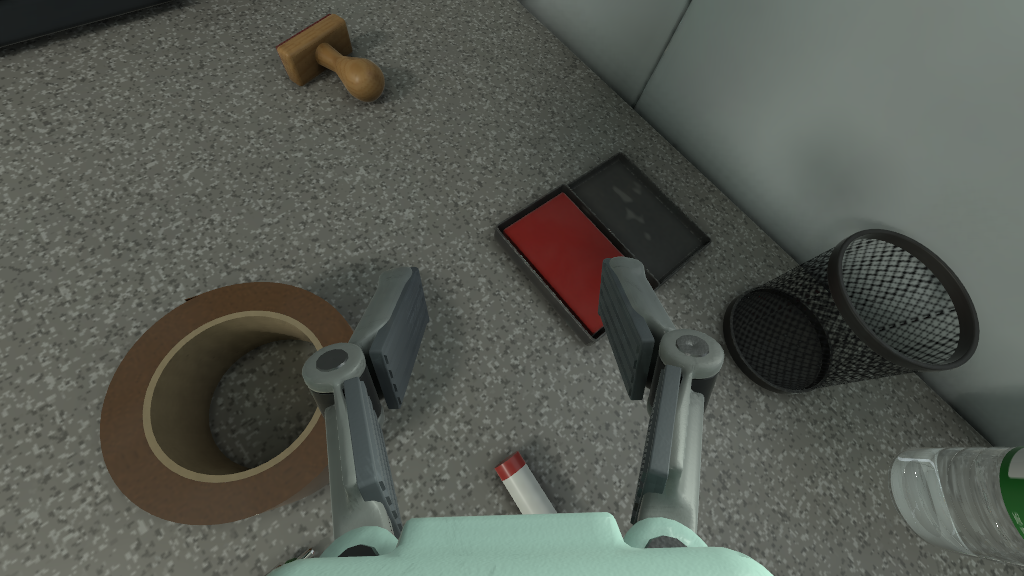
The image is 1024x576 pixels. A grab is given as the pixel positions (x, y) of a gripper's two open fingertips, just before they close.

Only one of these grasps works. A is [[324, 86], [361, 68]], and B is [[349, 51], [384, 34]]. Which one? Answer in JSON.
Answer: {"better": "A", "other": "finger_hits_object"}

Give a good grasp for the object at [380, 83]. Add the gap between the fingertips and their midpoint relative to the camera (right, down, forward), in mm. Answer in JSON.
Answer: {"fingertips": [[293, 86], [353, 40]], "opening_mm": 73, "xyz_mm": [-160, -192, 330]}

